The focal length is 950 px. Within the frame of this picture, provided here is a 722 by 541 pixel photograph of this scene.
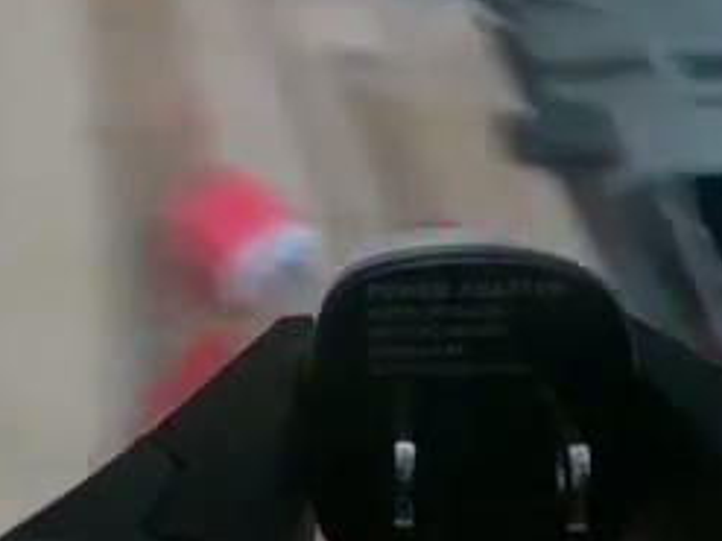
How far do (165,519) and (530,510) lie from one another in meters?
0.034

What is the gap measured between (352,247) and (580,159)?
12.2 centimetres

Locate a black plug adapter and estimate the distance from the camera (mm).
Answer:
[463,402], 82 mm

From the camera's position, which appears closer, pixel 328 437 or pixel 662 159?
pixel 328 437

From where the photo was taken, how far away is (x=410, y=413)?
0.271ft

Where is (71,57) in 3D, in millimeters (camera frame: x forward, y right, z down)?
(359, -111, -82)

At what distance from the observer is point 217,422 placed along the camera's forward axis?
7.7 cm

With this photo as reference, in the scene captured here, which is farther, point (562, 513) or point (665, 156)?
point (665, 156)

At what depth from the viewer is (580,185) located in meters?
0.400

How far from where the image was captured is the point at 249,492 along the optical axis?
2.66 inches

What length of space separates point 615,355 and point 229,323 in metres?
0.246

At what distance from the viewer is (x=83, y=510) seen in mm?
64

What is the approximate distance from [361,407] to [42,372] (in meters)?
0.230

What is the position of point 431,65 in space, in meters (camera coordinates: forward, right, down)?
(0.414, 0.031, -0.091)

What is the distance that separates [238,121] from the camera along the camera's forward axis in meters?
0.366

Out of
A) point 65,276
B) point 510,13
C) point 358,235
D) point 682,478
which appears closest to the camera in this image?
point 682,478

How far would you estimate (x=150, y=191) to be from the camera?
0.337 m

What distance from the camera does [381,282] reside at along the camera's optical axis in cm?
8.4
